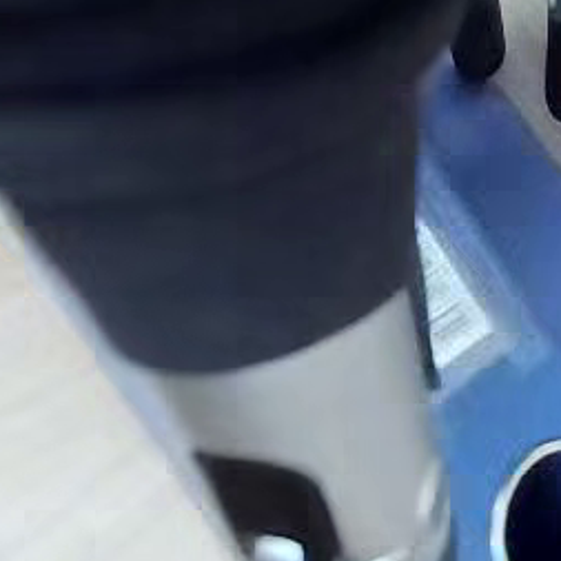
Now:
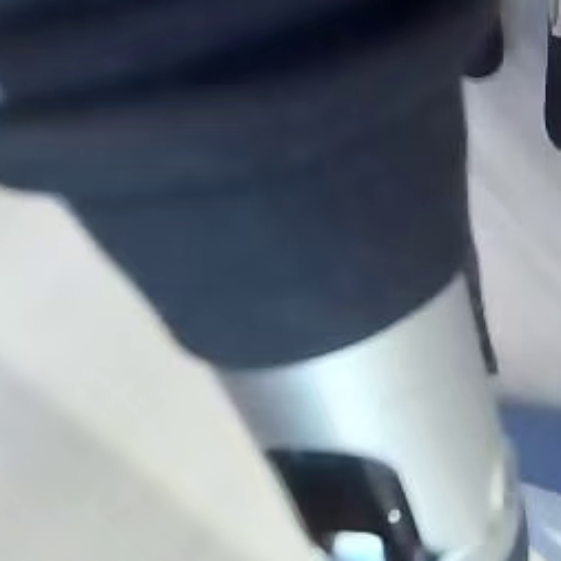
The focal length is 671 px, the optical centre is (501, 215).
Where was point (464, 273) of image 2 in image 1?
on the gripper
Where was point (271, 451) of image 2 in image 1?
on the gripper
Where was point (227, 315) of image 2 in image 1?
on the gripper
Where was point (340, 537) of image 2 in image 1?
on the gripper
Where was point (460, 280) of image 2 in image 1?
on the gripper
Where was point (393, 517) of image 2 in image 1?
on the gripper
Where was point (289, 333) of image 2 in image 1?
on the gripper
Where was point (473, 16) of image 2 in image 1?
on the gripper
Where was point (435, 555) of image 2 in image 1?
on the gripper
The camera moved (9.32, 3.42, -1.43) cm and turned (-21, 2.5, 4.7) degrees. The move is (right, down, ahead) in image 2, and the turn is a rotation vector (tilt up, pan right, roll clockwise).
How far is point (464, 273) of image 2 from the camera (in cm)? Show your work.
In image 1: it moves with the camera, so can't triangulate
Estimated depth ≈ 6.6 cm
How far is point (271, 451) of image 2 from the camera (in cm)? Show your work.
In image 1: it moves with the camera, so can't triangulate
Estimated depth ≈ 6.6 cm
